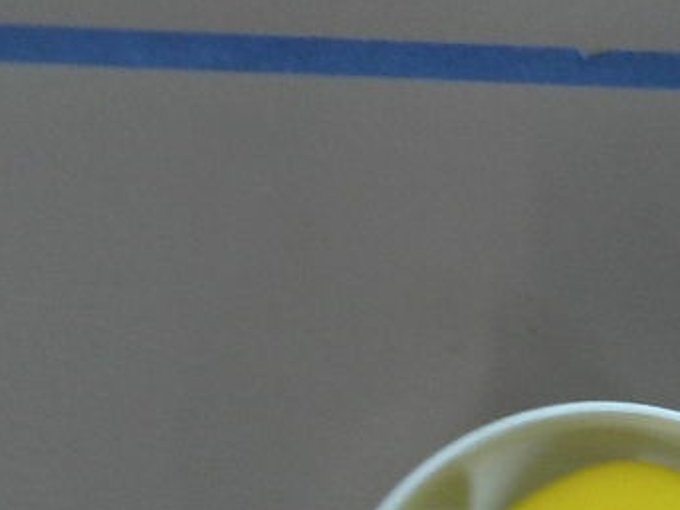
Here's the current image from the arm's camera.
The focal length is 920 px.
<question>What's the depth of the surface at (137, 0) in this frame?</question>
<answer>Approx. 23.8 centimetres</answer>
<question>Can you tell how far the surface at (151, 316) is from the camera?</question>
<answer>Approx. 23.4 centimetres</answer>
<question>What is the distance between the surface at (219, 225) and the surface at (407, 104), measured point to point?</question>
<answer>Approx. 5.7 centimetres</answer>
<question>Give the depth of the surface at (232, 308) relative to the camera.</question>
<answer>Approx. 23.3 centimetres</answer>
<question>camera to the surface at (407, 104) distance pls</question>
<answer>Approx. 23.4 centimetres</answer>
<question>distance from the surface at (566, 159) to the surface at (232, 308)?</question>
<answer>Approx. 9.2 centimetres</answer>
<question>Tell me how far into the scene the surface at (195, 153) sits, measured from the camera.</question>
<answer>Approx. 23.5 centimetres</answer>
